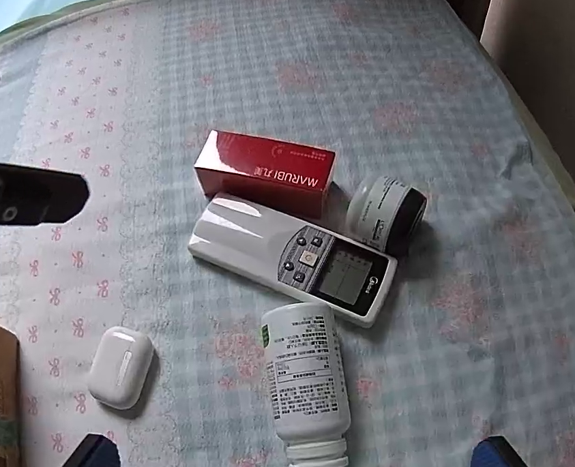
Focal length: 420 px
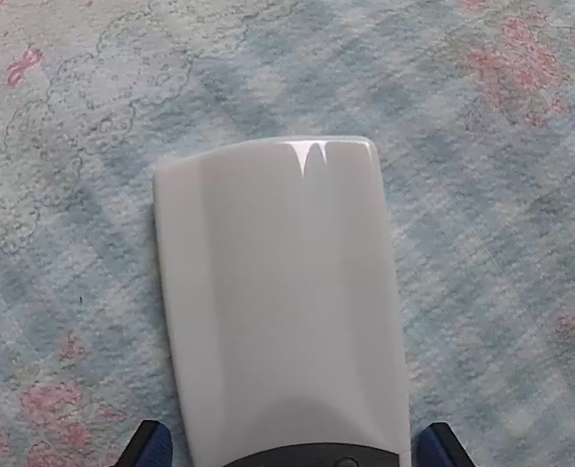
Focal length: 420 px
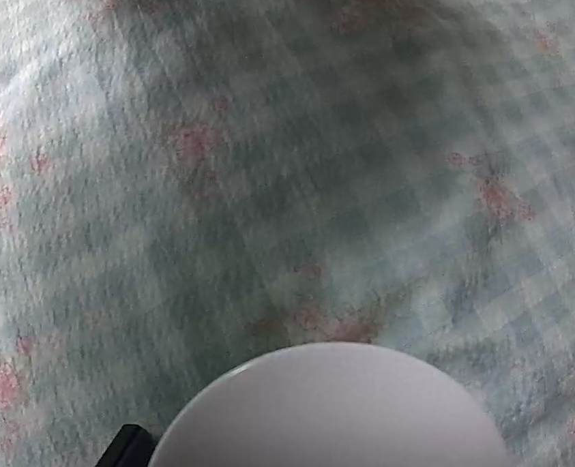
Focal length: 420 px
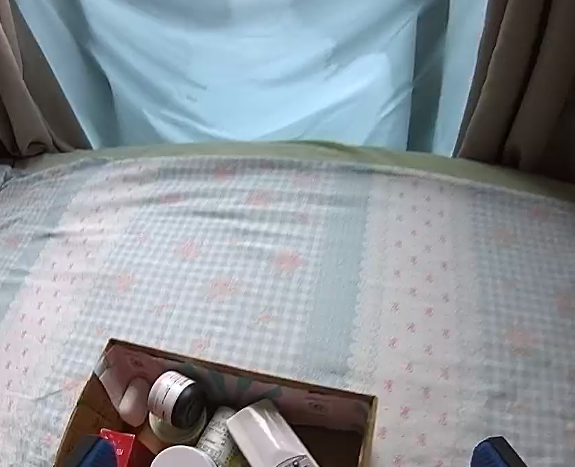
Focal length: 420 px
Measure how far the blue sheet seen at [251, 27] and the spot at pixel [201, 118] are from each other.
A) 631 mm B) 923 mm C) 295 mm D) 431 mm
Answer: C
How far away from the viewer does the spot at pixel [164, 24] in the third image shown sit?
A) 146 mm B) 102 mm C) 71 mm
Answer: A
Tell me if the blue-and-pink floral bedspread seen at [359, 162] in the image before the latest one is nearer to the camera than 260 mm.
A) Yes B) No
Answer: A
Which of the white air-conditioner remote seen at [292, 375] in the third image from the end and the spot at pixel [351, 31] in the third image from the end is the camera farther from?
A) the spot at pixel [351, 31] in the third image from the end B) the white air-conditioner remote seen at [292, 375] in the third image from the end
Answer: A
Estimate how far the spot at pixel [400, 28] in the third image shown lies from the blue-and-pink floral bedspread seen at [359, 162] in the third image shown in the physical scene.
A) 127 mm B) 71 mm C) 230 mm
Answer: B
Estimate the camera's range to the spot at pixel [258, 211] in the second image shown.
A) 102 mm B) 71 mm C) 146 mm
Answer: A
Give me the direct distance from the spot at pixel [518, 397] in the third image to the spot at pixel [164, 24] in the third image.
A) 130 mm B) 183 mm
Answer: B
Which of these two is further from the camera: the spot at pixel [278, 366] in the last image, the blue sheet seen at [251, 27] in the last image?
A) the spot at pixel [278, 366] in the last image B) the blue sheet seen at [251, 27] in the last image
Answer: B
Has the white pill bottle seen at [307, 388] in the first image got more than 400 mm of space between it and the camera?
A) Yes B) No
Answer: B
